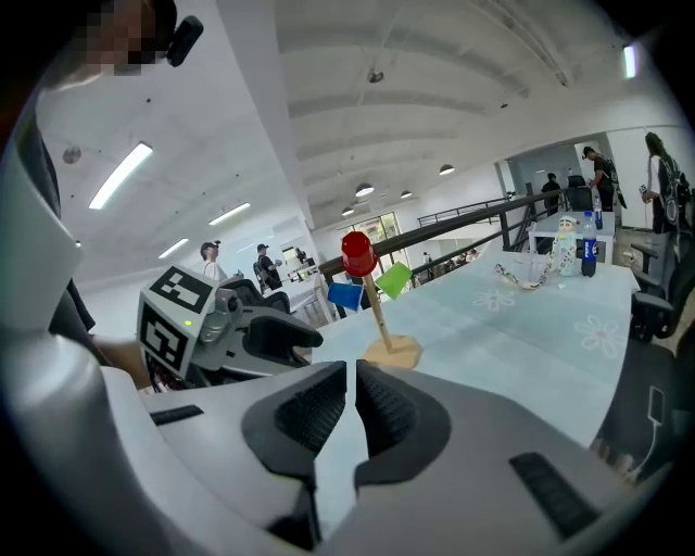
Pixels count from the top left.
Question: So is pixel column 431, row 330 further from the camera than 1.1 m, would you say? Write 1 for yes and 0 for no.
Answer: 0

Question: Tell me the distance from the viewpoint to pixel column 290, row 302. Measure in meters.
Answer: The depth is 1.625 m.

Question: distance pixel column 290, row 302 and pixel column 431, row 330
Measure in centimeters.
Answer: Around 144.9 cm.

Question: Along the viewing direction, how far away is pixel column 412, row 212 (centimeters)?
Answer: Approximately 684.9 cm.

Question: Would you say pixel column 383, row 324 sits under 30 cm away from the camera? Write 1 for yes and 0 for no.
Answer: 0

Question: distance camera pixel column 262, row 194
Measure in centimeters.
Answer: Somewhere near 404.3 cm.

